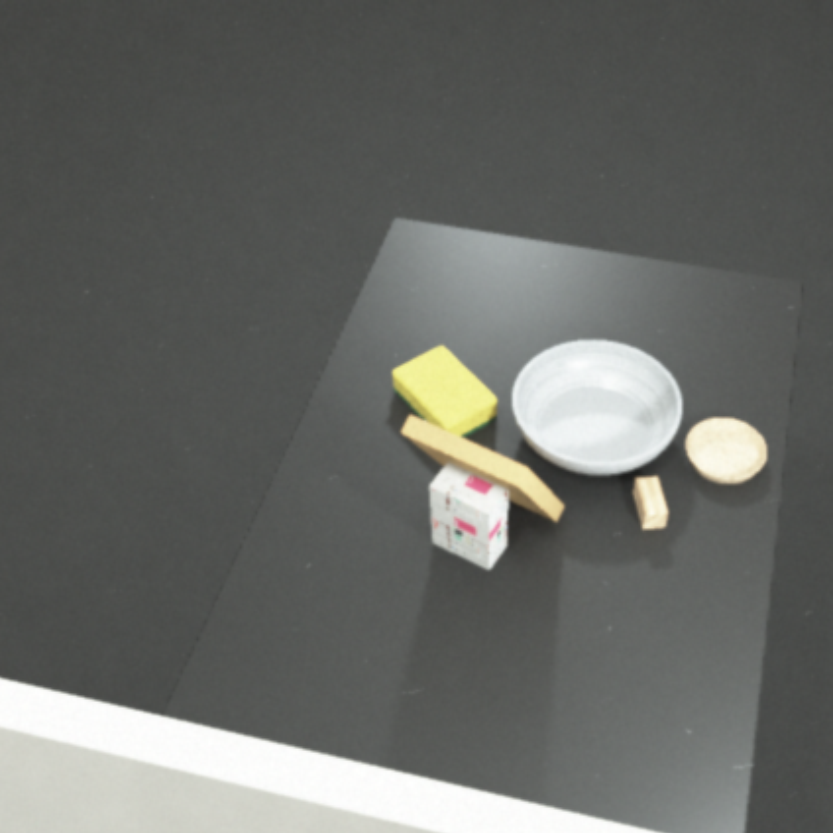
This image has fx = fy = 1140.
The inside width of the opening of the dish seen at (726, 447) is 8.4 cm.
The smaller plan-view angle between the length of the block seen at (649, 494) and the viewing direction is 2°.
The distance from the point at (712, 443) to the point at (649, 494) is 12.4 cm.
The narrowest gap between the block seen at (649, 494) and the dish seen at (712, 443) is 5.1 cm.
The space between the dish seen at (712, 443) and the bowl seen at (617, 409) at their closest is 2.0 cm.
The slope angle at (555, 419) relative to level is 0°.
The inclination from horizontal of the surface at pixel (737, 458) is 0°.
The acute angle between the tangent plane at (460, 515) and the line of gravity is 0°.
